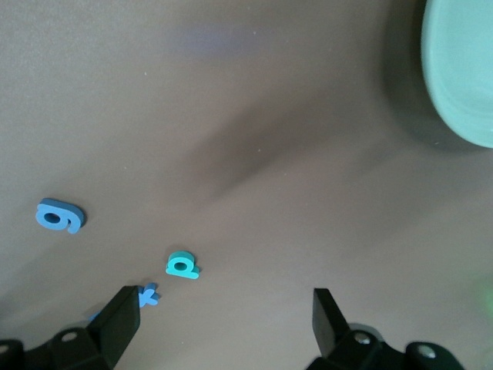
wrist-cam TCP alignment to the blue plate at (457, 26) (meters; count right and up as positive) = 0.153, 0.162
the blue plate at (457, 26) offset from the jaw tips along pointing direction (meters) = 0.054
